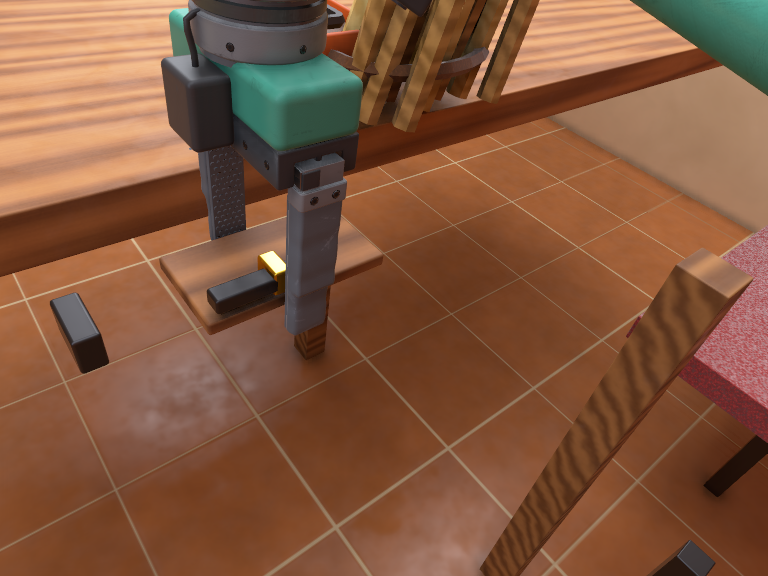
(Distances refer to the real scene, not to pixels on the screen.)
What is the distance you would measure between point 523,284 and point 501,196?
1.577 ft

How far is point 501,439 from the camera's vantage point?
1.247 meters

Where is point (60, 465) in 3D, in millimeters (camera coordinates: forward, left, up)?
(1065, 625, -343)

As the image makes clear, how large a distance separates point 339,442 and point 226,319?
0.920 meters

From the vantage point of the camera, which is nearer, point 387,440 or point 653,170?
point 387,440

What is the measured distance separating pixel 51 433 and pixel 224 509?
393mm

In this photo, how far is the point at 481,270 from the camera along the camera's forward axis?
168.4 cm

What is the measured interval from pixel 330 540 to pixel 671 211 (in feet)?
5.847

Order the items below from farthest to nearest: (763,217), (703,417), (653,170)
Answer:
(653,170) → (763,217) → (703,417)

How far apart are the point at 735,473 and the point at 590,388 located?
0.348 meters

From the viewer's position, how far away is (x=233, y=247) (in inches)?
14.38

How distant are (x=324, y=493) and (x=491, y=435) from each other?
40.0 cm

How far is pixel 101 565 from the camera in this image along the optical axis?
37.31 inches

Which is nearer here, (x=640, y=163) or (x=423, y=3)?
(x=423, y=3)

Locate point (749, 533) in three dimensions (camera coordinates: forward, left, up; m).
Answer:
(1.159, -0.768, -0.516)

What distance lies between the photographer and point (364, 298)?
152.3 centimetres

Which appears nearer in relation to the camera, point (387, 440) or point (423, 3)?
point (423, 3)

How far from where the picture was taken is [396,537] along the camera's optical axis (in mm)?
1052

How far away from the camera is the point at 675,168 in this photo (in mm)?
2217

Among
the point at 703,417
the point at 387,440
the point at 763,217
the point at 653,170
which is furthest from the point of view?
the point at 653,170

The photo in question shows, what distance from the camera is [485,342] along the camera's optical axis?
1463 millimetres

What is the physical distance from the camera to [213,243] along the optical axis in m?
0.365

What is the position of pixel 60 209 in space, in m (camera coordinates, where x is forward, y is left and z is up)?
(0.395, 0.231, 0.056)
